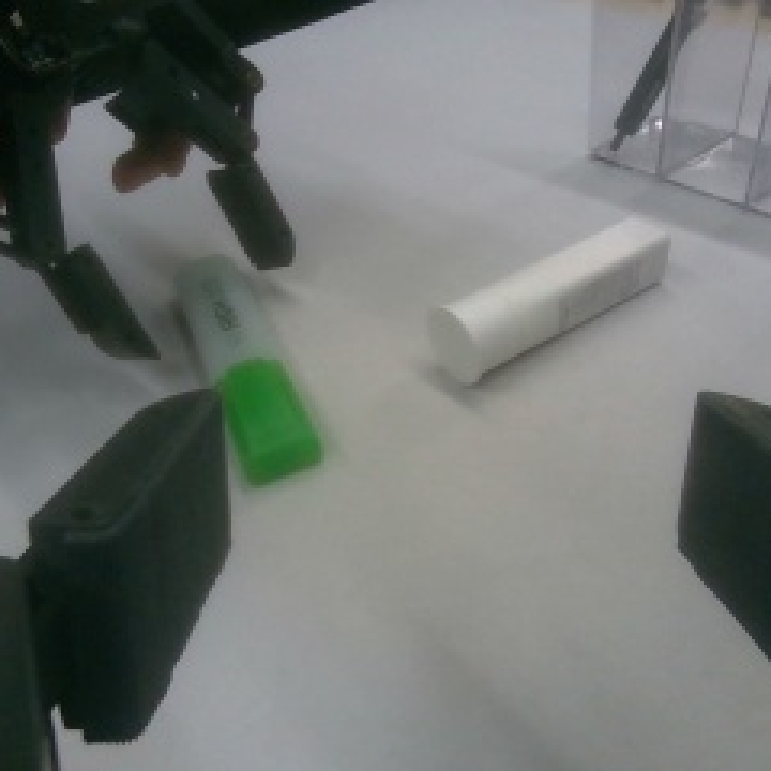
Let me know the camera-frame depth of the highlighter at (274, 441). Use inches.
7.9 inches
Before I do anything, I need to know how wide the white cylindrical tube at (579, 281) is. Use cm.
2.3 centimeters
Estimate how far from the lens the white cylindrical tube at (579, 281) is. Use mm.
227 millimeters
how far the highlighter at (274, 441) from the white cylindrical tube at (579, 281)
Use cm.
11.0 centimeters
